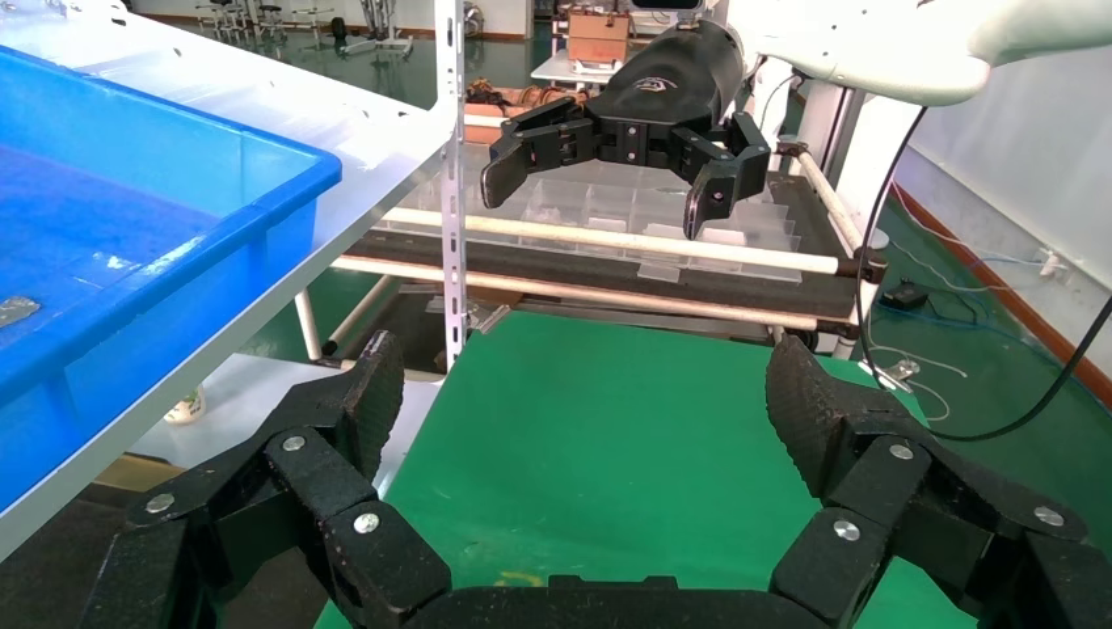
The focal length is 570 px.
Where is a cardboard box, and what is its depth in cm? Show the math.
Position in the image: (595, 32)
Endpoints: (568, 37), (627, 39)
Span in the image = sqrt((627 - 568)^2 + (39 - 37)^2) = 59 px
Real span ≈ 30.6 cm
Depth = focal length * real span / span in the image = 570 * 30.6 / 59 = 295.6 cm
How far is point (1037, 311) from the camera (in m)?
2.273
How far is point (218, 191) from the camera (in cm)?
39.4
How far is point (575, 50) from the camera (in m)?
2.975
